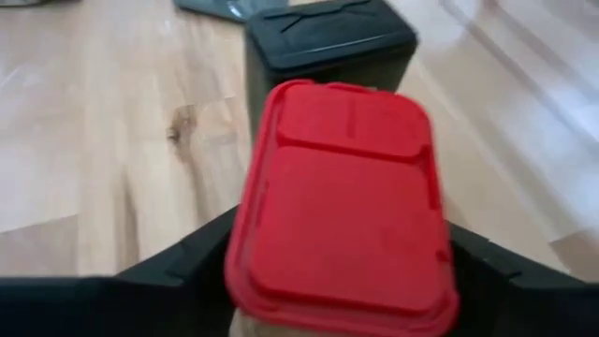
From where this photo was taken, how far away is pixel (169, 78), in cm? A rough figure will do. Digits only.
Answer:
20
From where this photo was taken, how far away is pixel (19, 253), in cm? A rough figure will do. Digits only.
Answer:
13
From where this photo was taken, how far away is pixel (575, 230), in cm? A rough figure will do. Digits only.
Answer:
16
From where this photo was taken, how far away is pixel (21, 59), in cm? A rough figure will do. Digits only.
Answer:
19
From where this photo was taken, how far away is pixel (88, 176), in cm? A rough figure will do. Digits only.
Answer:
16
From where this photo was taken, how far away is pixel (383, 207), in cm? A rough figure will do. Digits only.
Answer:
7
